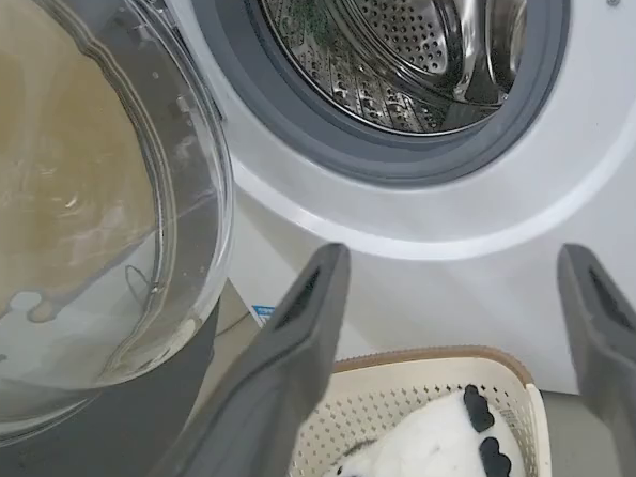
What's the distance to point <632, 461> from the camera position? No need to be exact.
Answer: 7 cm
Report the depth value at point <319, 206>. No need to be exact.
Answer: 59 cm
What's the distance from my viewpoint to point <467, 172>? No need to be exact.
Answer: 47 cm
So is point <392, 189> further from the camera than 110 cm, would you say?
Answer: no
